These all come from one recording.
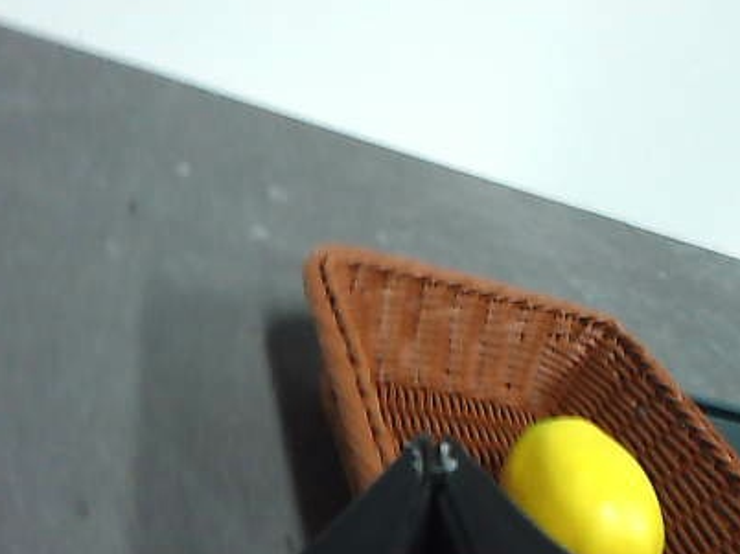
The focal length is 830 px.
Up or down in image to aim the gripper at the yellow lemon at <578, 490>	down
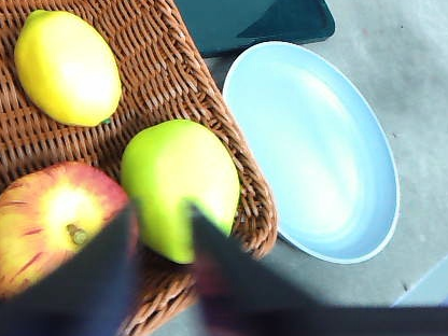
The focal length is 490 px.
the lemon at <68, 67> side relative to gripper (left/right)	left
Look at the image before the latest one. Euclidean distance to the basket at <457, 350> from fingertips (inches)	12
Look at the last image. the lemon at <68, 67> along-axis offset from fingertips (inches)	6
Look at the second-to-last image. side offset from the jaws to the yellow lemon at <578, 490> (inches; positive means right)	+2
